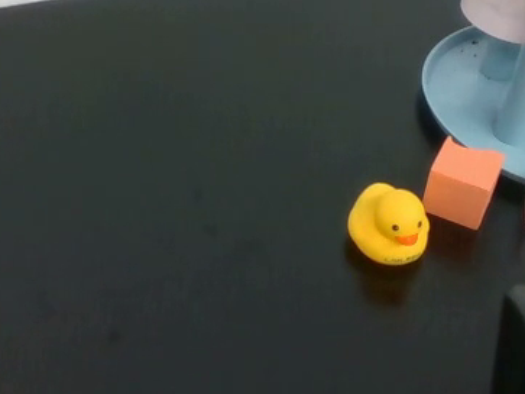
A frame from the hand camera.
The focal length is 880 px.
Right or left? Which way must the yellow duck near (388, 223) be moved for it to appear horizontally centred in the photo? Left
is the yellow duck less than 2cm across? Nope
